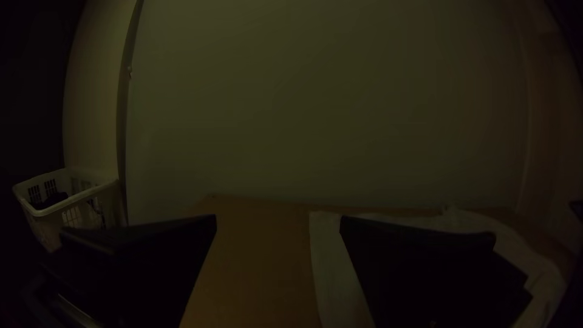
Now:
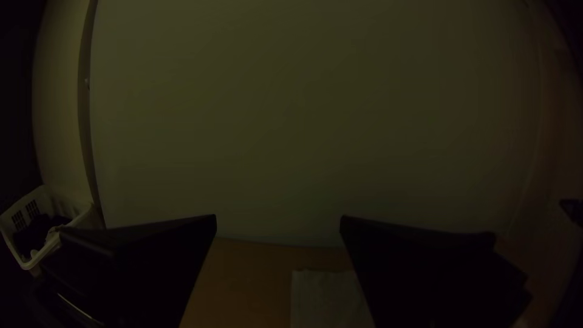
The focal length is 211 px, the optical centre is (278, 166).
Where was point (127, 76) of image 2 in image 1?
[171, 55]
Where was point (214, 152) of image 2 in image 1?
[242, 111]
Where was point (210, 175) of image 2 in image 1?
[237, 132]
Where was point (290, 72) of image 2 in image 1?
[301, 51]
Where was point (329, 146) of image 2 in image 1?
[334, 106]
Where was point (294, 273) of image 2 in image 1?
[310, 214]
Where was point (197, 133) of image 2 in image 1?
[229, 97]
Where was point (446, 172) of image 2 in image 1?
[440, 134]
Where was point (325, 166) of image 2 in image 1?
[333, 123]
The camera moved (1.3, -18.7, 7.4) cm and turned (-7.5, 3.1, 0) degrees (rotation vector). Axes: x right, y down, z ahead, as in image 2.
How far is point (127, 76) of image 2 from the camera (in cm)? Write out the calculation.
In image 1: (171, 55)
Lens distortion: too large to triangulate
Depth ~ 38.4 cm
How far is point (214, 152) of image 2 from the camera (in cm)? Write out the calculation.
In image 1: (242, 111)
Lens distortion: small
Without the rotation = (242, 111) rotated by (7.5, -3.1, 0) degrees = (228, 79)
Shift in y = 79 - 152 = -73 px
Pixels from centre = 79 - 166 = -87 px
Depth = (focal length * move down - pixels from centre * move ahead) / shift = (211 * (-18.7) - (-87) * 7.4) / (-73) = (-3945.7 - (-643.8)) / (-73) = -3301.9 / (-73) = 45.2 cm
